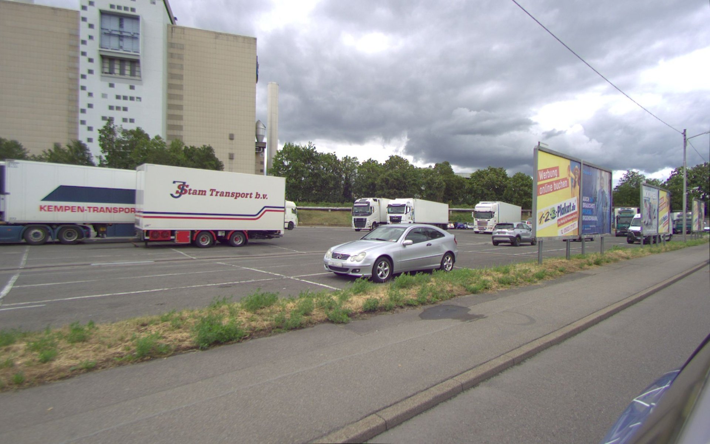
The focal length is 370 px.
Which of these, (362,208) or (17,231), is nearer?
(17,231)

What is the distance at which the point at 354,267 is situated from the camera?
8.64 m

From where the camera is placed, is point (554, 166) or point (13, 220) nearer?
point (554, 166)

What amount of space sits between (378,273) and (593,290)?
4559 millimetres

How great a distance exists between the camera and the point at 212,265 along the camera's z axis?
12.3 metres

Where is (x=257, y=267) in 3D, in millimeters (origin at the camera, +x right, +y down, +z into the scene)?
(-2920, 1506, 11506)

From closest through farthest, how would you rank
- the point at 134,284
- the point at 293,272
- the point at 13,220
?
the point at 134,284, the point at 293,272, the point at 13,220

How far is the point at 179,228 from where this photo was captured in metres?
18.5

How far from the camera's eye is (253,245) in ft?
70.5

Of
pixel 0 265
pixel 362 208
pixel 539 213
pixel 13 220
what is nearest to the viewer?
pixel 539 213

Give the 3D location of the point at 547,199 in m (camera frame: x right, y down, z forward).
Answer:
(6.07, -0.53, 11.33)

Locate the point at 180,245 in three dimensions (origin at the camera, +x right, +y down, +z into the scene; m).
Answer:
(-9.31, 1.43, 20.08)

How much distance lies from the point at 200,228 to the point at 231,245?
229 cm

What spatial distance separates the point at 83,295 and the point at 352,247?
556 centimetres

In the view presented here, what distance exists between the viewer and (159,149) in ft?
232

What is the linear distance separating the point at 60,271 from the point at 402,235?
1027 cm

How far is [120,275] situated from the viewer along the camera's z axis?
985cm

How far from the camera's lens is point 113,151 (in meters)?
73.8

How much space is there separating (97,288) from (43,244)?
50.4ft

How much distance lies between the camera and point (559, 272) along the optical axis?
10202 mm

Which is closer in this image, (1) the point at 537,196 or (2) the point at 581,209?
(1) the point at 537,196

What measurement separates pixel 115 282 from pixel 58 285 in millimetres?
1106

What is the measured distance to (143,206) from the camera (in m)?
17.4
